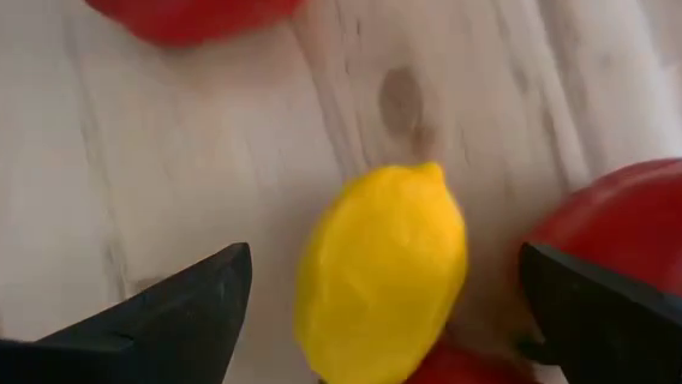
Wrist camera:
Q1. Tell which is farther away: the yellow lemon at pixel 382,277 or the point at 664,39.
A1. point at 664,39

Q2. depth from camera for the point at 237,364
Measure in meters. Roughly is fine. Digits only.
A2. 0.14

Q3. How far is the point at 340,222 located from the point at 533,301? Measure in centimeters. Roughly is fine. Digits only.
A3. 5

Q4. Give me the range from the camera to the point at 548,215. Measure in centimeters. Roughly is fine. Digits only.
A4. 15

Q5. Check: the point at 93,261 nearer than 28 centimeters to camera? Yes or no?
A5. yes

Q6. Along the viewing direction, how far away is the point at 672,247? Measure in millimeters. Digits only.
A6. 91

